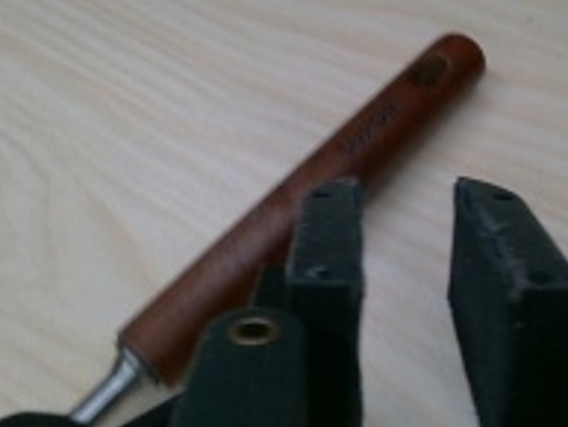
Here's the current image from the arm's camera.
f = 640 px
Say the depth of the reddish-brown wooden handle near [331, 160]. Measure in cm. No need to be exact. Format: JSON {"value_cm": 16}
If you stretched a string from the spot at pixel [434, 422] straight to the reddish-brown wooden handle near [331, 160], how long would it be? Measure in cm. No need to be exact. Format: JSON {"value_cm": 7}
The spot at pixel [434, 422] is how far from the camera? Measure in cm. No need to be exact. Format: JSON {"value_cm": 14}
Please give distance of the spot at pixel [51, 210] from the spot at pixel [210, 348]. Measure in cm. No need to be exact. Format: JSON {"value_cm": 13}
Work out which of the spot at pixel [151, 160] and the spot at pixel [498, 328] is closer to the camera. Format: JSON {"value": "spot at pixel [498, 328]"}
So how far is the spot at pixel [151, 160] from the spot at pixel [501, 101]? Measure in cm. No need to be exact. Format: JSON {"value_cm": 11}
